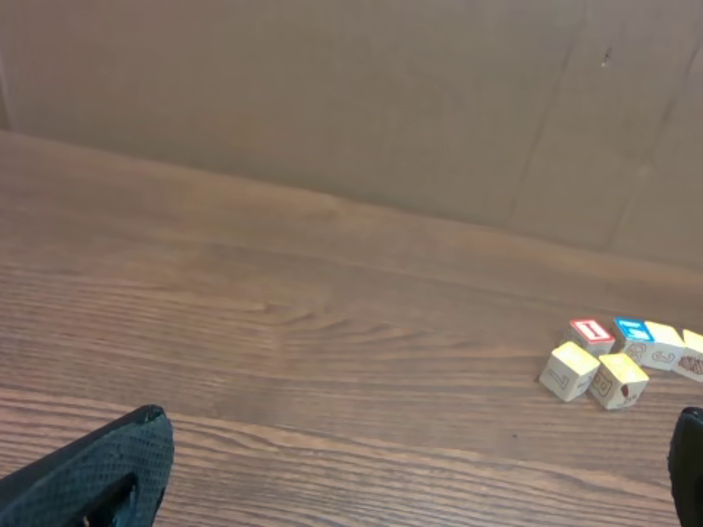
<question>Find the true width of the whitish block at (570,368).
A) 5.4 inches
B) 10.6 inches
C) 1.4 inches
D) 2.7 inches</question>
<answer>C</answer>
<question>Measure the pale cube at (586,334) to the plain whitish cube at (697,360), straight line.
A) 0.7 inches
B) 4.5 inches
C) 1.4 inches
D) 2.5 inches</question>
<answer>B</answer>
<question>What is the depth value of the pale cube at (586,334)?
A) 15.7 inches
B) 23.8 inches</question>
<answer>A</answer>
